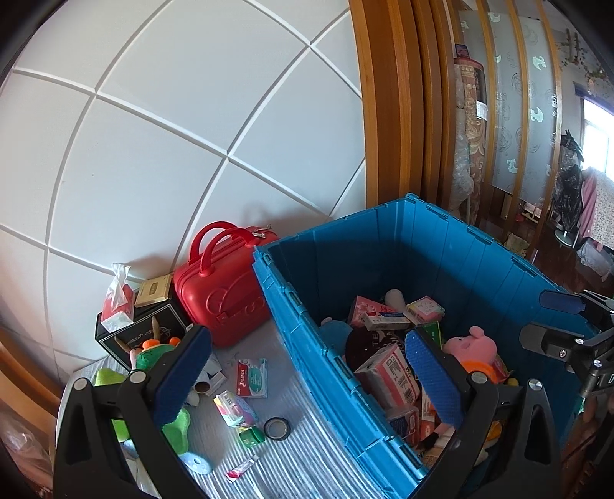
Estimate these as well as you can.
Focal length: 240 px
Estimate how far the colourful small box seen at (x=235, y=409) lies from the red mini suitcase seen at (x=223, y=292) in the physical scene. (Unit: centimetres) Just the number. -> 25.9
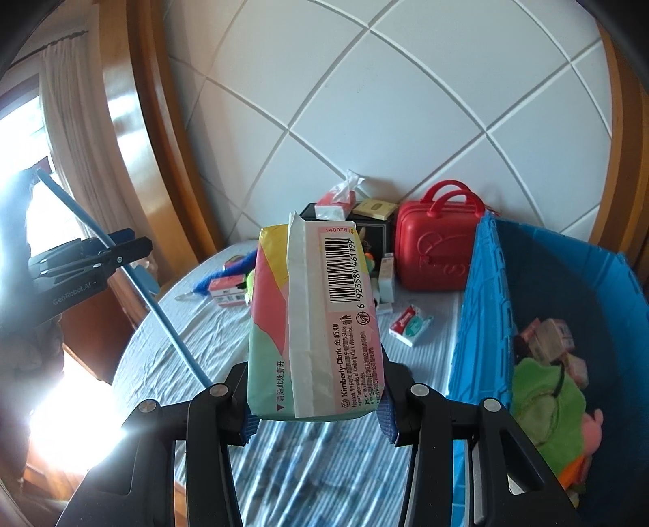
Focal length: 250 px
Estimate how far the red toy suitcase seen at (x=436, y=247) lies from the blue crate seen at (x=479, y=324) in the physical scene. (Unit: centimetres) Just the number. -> 33.1
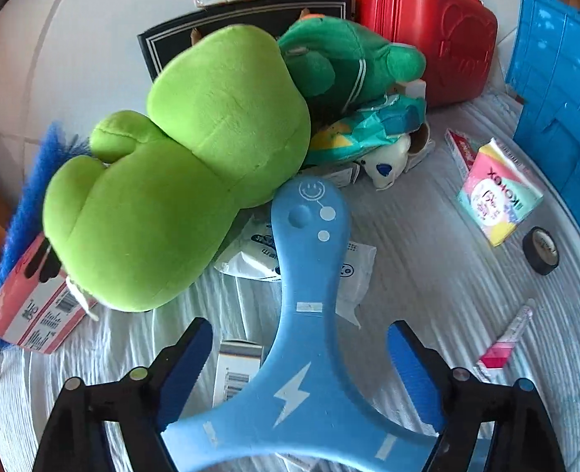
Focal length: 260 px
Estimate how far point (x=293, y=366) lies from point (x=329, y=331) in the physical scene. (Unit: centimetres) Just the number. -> 2.8
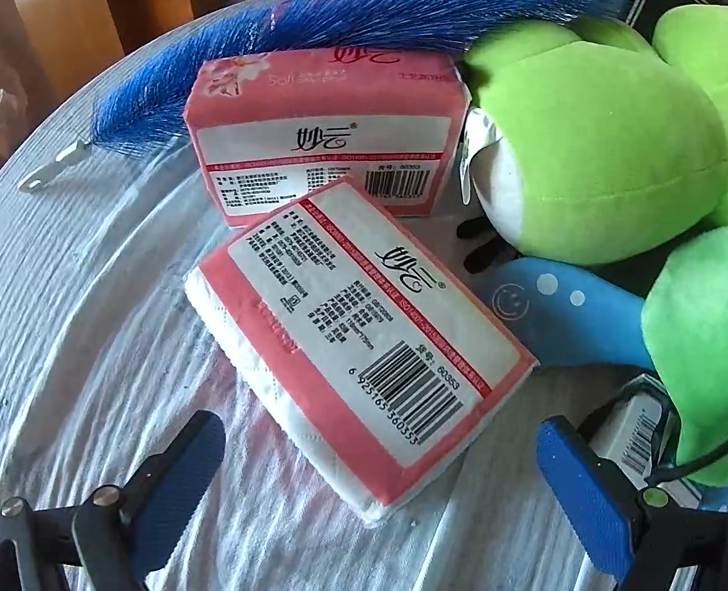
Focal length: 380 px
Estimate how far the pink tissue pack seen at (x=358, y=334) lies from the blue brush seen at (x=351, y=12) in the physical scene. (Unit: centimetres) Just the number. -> 14.1
